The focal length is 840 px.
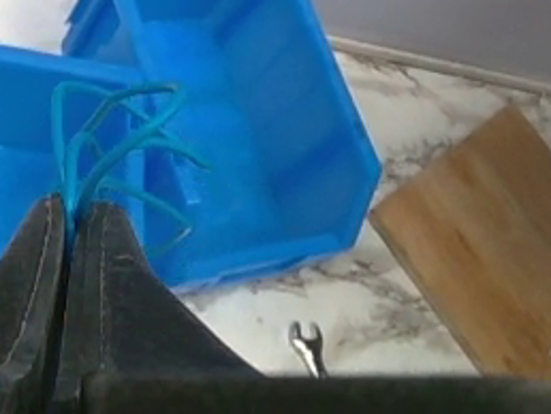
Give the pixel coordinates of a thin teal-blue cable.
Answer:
(118, 146)

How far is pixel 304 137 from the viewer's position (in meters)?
0.621

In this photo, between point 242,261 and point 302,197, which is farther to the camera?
point 302,197

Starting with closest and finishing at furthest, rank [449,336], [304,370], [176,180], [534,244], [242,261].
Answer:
[176,180], [242,261], [304,370], [449,336], [534,244]

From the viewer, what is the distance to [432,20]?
0.772 m

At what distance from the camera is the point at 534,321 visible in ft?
2.420

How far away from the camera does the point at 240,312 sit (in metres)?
0.616

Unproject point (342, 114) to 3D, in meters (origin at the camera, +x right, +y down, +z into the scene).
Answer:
(0.045, -0.064, 0.586)

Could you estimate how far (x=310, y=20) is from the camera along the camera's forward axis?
23.58 inches

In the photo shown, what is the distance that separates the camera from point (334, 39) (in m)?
0.769

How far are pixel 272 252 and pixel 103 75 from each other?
0.560ft

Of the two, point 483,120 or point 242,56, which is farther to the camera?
point 483,120

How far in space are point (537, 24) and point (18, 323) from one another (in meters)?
0.780

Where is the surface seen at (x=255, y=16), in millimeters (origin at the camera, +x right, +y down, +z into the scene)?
(-15, -147, 644)

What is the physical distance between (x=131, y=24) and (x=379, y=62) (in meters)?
0.320

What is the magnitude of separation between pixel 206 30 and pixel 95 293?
2.003 feet

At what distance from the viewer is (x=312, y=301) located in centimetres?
65.1

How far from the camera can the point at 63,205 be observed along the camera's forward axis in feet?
0.441
